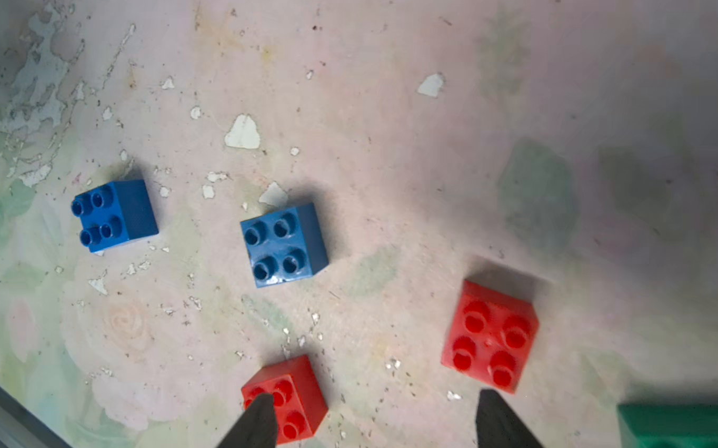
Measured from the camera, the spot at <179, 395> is 22.9 centimetres away.
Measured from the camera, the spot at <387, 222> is 17.3 centimetres away.
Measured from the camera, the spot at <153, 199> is 21.5 centimetres away.
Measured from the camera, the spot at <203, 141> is 19.8 centimetres away.
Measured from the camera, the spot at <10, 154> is 24.7 centimetres away.
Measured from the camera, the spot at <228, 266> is 20.5 centimetres away.
